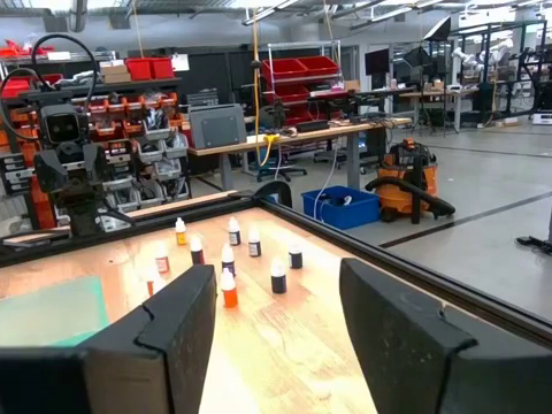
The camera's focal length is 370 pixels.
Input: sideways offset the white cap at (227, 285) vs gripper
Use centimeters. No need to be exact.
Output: Left: 3 centimeters.
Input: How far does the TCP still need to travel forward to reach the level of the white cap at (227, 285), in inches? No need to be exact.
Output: 12 inches.
